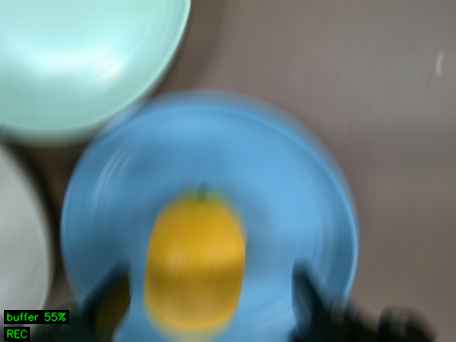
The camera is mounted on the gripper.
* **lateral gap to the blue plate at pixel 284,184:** Right: 47 mm.
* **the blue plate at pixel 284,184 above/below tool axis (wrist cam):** Up: 49 mm.
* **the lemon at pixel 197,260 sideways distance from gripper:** Left: 7 mm.
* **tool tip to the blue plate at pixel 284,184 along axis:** 22 mm.
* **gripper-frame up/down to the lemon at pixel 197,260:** Up: 16 mm.
